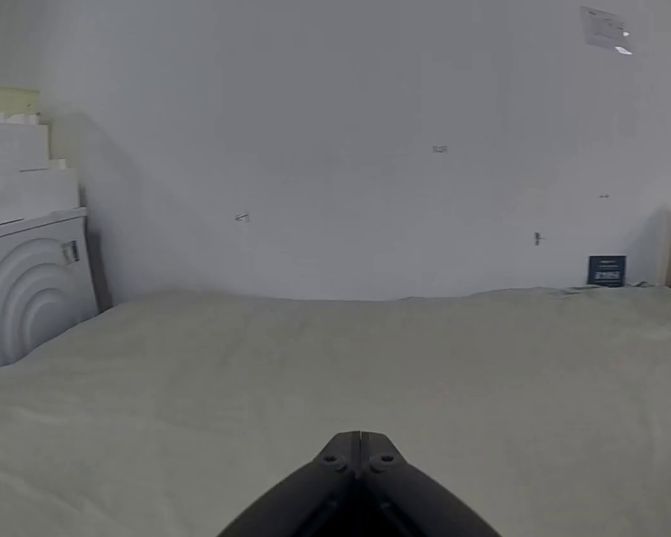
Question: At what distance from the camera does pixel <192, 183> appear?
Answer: 116.8 centimeters

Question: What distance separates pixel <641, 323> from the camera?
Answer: 71.8 centimeters

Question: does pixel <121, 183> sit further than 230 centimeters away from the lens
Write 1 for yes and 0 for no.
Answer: 0

